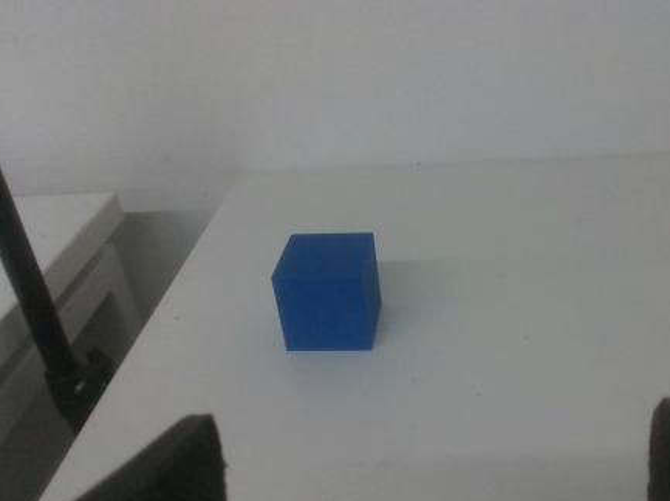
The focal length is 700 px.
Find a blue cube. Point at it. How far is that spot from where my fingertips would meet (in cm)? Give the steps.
Where the fingertips would meet: at (443, 461), depth ≈ 11.9 cm
Blue cube: at (325, 291), depth ≈ 36.9 cm
Ahead = object depth - fingertip depth = 36.9 - 11.9 = 25.0 cm
Right of the fingertips ≈ -5.4 cm
Down from the fingertips ≈ -2.4 cm
Total distance = √(ahead² + right² + down²) = √(25.0² + (-5.4)² + (-2.4)²) = 25.7 cm
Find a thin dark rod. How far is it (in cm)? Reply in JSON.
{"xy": [3, 232], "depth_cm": 41.4}
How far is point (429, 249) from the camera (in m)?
0.496
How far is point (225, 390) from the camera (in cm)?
37.4
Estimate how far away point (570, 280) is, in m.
0.445
